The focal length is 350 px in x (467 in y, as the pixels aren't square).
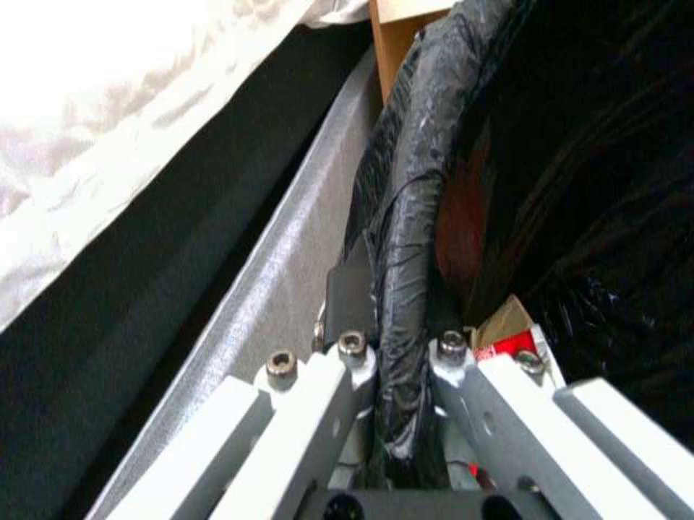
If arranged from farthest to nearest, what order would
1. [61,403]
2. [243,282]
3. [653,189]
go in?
1. [243,282]
2. [61,403]
3. [653,189]

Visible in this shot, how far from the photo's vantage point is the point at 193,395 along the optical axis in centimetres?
34.3

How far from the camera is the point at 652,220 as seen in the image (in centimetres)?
20.3

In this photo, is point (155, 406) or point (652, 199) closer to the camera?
point (652, 199)

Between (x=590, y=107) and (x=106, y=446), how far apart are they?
1.304 feet

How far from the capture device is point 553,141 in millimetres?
180

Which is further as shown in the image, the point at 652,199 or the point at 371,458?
the point at 652,199

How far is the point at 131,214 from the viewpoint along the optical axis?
0.315m

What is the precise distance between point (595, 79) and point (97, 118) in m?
0.297

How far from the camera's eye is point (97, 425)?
0.298 m

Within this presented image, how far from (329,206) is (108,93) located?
1.155 ft

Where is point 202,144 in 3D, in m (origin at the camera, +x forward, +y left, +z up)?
(0.387, 0.158, 0.095)

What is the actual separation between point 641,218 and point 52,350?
0.406m

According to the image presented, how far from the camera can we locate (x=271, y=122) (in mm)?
508

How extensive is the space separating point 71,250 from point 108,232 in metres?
0.060

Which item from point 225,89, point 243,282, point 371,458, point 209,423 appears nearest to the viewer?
point 209,423

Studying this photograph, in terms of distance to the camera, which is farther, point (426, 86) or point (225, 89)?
point (225, 89)

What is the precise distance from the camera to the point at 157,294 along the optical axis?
13.65 inches

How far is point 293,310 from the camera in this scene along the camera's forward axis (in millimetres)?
469

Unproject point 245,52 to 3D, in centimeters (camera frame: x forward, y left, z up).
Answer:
(38.6, 11.1, 17.1)

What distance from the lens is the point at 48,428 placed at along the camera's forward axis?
0.265 meters

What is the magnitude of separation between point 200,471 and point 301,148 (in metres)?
0.556

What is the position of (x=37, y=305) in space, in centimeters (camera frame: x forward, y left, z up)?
(25.4, 22.4, -2.5)
